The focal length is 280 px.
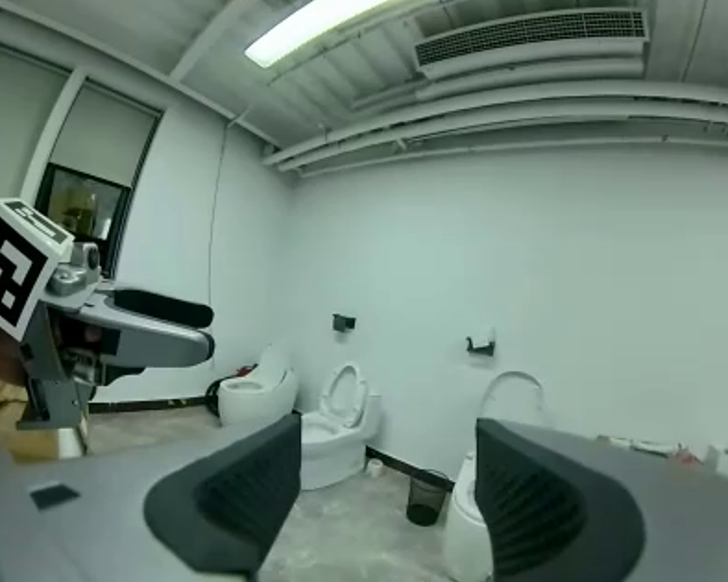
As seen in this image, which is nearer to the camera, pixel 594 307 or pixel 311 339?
pixel 594 307

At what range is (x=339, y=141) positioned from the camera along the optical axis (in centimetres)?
229.3

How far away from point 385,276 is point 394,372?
2.515 feet

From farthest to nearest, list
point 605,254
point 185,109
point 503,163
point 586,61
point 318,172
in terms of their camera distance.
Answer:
point 318,172
point 185,109
point 503,163
point 605,254
point 586,61

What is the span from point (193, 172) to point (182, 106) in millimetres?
640

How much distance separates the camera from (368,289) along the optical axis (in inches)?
92.04

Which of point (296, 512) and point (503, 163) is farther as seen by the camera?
point (503, 163)

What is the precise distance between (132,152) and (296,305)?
2.095m

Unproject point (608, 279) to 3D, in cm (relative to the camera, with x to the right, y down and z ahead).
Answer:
(144.9, -5.8, 131.8)

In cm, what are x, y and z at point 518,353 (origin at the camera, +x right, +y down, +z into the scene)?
(96.9, 40.3, 159.7)

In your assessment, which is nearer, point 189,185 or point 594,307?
point 594,307

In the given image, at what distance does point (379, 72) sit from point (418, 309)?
6.039ft

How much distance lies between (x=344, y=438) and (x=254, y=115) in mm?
2884

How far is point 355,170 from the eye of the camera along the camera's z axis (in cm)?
261.2

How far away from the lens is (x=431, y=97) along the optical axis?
1577 millimetres

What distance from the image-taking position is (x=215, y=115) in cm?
228.2

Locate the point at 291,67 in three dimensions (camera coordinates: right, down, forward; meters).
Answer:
(-0.590, -1.735, 1.793)

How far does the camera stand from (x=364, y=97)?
6.649ft

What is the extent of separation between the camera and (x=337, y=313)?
2.508m

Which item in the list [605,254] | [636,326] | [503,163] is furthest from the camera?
[503,163]

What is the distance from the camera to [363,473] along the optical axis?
186.4cm

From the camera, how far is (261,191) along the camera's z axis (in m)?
2.820

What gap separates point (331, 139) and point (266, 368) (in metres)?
2.051
